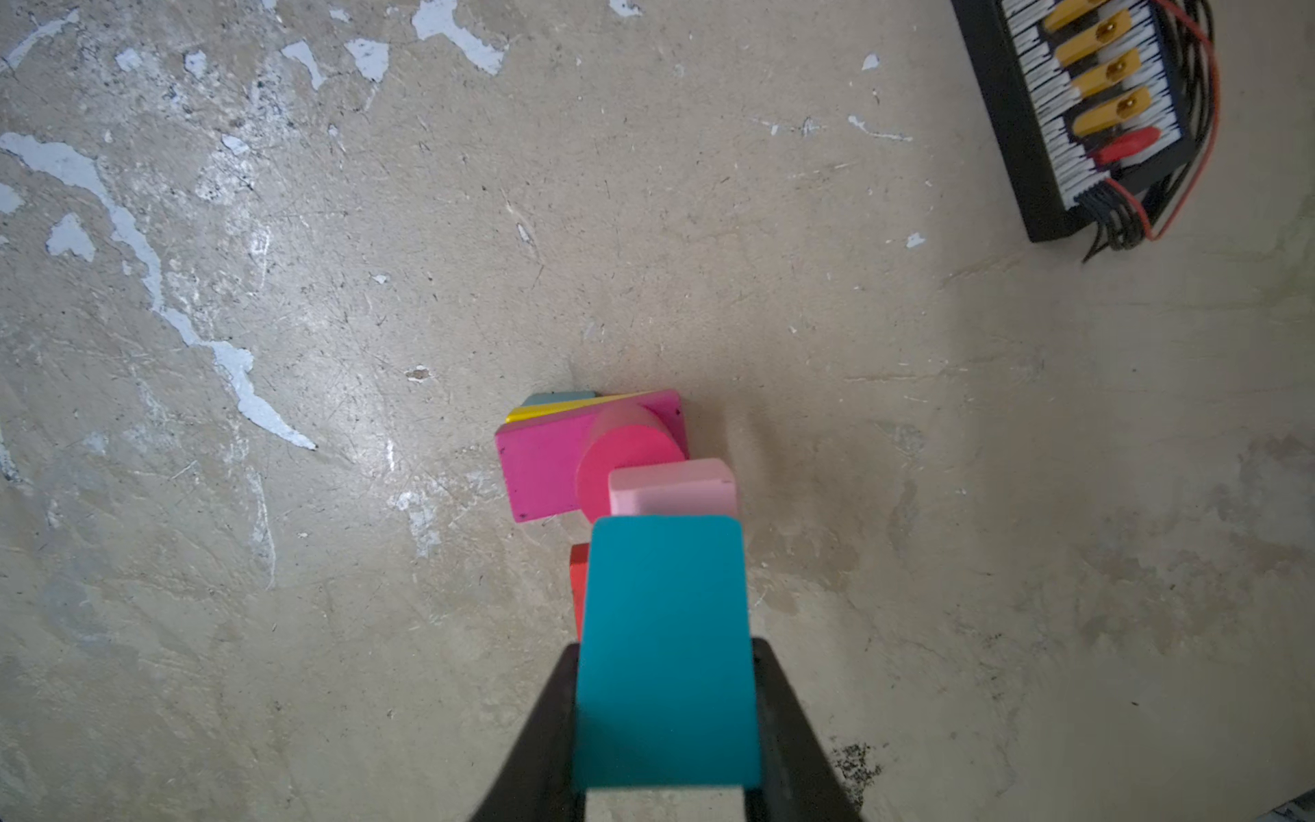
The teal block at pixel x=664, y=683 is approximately 2.9 centimetres in width.
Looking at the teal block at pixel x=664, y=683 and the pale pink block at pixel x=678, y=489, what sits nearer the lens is the teal block.
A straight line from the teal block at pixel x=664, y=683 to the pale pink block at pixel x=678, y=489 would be 3.9 centimetres long.
